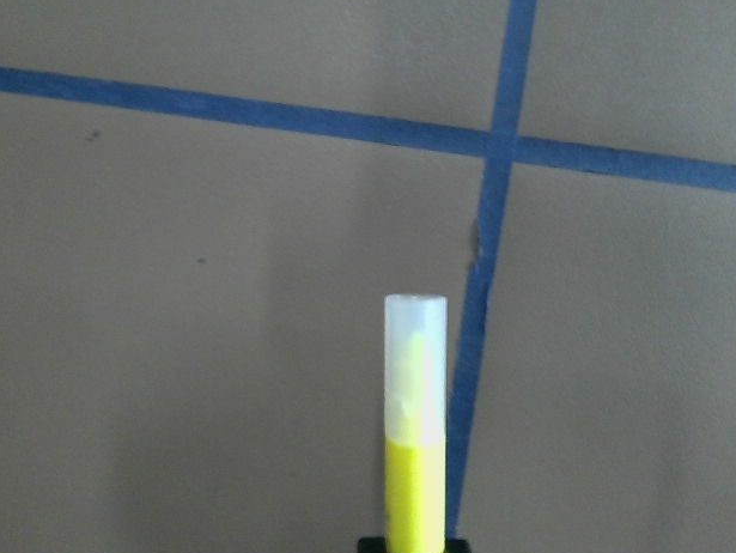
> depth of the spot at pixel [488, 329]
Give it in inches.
8.4 inches.
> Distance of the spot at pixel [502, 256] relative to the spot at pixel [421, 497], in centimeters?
11.1 centimeters.
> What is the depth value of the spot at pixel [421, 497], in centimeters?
12.7 centimeters.
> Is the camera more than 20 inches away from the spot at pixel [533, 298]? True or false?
False.
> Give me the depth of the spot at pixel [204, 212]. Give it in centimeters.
21.9 centimeters.
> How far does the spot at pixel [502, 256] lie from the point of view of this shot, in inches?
8.4 inches.
